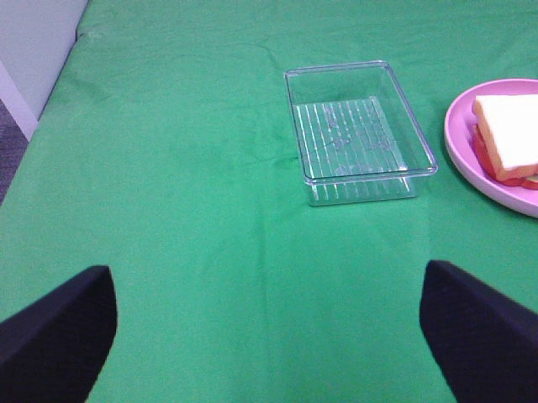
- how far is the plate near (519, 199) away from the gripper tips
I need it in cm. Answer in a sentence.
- The gap is 37.5 cm.
